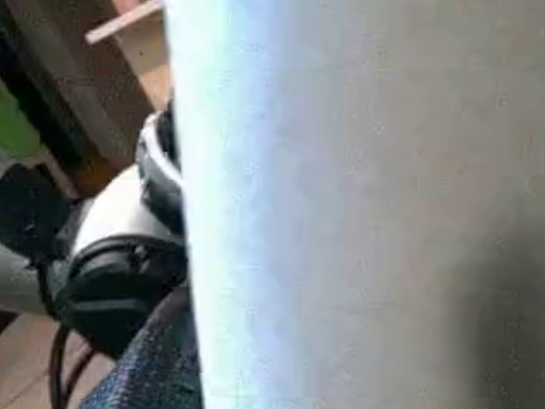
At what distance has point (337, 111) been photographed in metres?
0.06

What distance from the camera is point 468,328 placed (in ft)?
0.19

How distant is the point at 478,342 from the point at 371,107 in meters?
0.02

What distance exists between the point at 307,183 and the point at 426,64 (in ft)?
0.04

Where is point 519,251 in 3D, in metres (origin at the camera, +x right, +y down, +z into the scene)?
(0.022, 0.004, 0.057)

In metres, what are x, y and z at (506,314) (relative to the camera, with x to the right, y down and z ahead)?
(0.021, 0.010, 0.059)

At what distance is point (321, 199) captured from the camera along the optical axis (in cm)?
5.8

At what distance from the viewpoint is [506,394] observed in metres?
0.06

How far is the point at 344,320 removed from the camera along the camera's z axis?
6.0 centimetres

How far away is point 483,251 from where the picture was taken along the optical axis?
0.06 meters

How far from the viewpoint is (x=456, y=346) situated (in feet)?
0.19

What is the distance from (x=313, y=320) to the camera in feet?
0.20

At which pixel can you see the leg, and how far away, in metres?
(411, 164), 0.055 metres
